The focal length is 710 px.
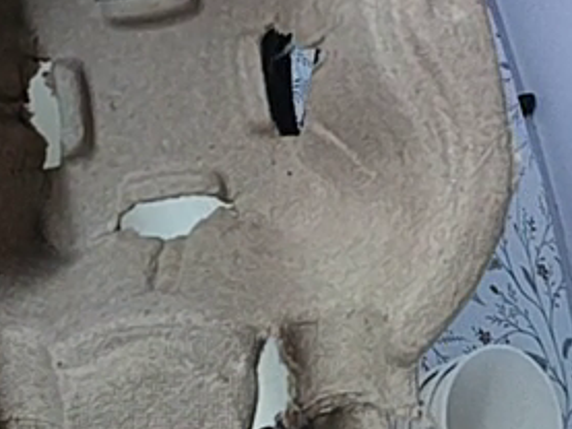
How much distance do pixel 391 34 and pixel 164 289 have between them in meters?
0.050

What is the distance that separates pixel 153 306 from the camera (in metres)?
0.100

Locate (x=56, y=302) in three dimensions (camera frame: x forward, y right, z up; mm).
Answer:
(104, -35, -14)

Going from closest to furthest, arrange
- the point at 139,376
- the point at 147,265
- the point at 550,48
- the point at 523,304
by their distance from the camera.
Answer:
the point at 139,376
the point at 147,265
the point at 523,304
the point at 550,48

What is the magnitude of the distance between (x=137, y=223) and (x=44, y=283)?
0.022 m

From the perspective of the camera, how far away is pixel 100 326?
9.5 centimetres

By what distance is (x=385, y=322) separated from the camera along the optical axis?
96 millimetres

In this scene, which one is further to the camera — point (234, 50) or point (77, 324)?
point (234, 50)

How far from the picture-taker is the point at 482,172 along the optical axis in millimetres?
93

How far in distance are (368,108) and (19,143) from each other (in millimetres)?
63

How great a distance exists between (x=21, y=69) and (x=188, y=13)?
0.033 m

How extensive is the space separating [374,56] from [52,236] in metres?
0.066

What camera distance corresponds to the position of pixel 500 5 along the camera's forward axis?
84.6 cm

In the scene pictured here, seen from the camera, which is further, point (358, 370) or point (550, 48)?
point (550, 48)

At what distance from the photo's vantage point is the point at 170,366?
94mm

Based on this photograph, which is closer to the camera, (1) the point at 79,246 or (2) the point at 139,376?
(2) the point at 139,376

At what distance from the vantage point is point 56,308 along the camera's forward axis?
0.336 feet

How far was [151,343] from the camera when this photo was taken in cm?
9.4

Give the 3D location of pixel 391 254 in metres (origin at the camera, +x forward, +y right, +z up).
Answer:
(0.099, 0.015, -0.006)

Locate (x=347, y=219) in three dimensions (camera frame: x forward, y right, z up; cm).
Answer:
(10.8, 0.9, -0.1)

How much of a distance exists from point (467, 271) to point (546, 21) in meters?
0.757

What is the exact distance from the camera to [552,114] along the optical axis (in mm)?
744

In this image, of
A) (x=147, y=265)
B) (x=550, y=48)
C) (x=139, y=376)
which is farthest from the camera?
(x=550, y=48)
